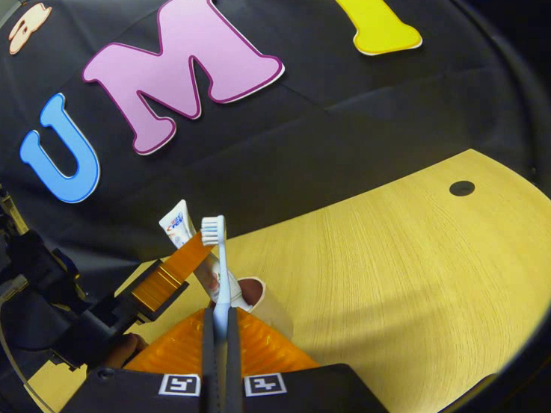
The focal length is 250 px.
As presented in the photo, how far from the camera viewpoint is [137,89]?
36.6 centimetres

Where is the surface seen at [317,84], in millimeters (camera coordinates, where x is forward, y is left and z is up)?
(377, -88, 242)

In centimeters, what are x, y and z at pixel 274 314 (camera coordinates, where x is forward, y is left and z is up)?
(25.8, -0.6, -14.3)

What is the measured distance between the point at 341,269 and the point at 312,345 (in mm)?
145

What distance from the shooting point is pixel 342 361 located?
219 mm

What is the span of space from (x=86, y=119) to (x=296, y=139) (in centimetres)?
47.5

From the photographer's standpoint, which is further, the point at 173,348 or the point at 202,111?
the point at 202,111

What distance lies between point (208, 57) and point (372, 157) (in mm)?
385

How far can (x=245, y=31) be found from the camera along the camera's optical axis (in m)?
0.32

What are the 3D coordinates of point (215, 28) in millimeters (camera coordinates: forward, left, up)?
(308, 79, 365)

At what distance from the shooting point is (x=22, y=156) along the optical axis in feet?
1.32

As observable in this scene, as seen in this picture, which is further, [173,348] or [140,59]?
[140,59]

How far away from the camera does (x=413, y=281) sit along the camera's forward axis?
27.7 centimetres

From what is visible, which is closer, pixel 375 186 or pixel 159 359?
pixel 159 359

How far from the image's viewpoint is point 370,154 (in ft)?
1.52

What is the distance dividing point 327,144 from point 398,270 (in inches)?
11.37

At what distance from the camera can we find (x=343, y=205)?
1.746ft

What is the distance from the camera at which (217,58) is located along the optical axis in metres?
0.34

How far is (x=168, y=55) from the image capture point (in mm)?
333

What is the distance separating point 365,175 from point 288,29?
1.191 feet

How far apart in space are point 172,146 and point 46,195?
1.610 ft
